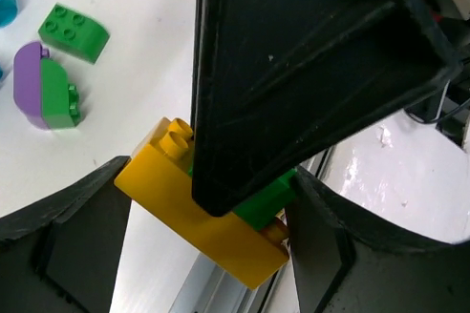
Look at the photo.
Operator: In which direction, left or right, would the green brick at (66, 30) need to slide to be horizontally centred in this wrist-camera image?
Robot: right
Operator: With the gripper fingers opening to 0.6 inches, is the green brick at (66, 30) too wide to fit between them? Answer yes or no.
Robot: Yes
